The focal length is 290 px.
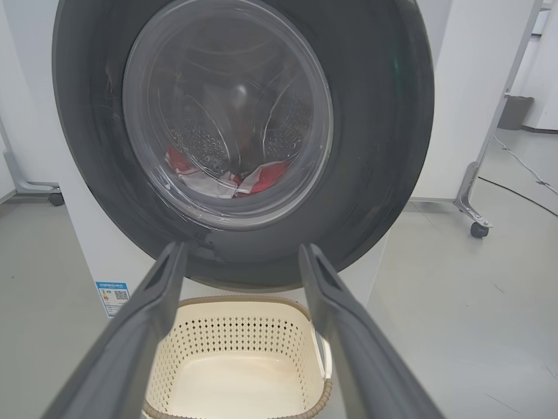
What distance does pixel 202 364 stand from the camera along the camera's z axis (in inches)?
20.35

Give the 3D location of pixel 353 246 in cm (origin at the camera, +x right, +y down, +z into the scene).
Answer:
(8.7, 4.4, 35.0)

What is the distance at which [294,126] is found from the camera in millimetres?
412

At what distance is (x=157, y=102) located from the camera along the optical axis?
15.08 inches

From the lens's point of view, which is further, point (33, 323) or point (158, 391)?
point (33, 323)

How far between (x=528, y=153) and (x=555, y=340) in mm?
1729

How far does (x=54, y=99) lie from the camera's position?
0.337 meters

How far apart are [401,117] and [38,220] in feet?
3.585

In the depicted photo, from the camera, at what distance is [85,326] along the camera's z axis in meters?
0.562

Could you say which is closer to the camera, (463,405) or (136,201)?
(136,201)

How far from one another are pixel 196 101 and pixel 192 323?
0.377 meters

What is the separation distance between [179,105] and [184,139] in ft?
0.175

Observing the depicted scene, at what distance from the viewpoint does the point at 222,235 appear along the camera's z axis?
0.408m

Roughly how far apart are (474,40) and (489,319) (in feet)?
2.472

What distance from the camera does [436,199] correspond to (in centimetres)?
111.5

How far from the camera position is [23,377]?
458 mm

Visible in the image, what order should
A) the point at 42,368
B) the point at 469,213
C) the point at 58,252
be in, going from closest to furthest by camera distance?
1. the point at 42,368
2. the point at 58,252
3. the point at 469,213

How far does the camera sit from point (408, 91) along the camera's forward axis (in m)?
0.255

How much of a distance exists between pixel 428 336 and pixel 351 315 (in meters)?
0.673

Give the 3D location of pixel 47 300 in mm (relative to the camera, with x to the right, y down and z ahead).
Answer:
(-538, 215, 605)

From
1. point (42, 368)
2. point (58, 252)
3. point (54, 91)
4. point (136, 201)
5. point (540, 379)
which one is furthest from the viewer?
point (58, 252)

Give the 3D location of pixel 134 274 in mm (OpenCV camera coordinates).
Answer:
(-265, 122, 502)
